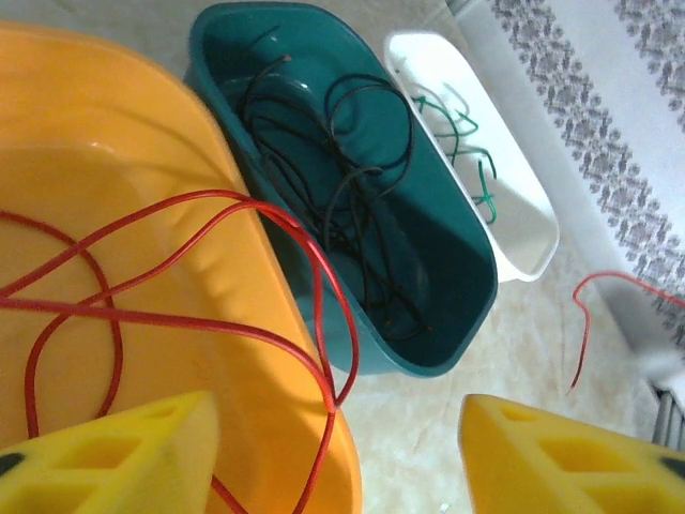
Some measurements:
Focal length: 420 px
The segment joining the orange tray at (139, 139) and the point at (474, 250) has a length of 24.4 cm.
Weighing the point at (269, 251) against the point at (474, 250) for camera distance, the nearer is the point at (269, 251).
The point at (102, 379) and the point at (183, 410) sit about 13.3 cm from each other.
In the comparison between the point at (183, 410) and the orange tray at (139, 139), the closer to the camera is the point at (183, 410).
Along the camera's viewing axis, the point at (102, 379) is 18.7 cm out.
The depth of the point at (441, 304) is 32.5 cm.
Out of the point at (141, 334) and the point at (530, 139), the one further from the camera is the point at (530, 139).
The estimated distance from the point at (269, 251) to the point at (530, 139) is 65.5 cm.
